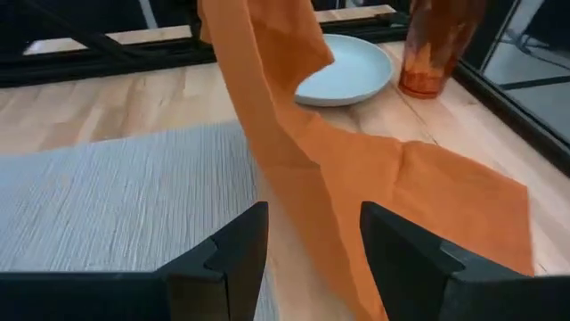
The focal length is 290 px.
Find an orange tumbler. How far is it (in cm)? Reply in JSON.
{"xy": [443, 21], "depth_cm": 33.3}
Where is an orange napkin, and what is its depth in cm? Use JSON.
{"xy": [331, 168], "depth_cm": 30.1}
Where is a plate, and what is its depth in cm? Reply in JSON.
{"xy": [347, 83], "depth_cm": 43.3}
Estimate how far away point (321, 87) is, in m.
0.427
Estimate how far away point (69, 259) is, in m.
0.252
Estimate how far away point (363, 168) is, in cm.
30.4
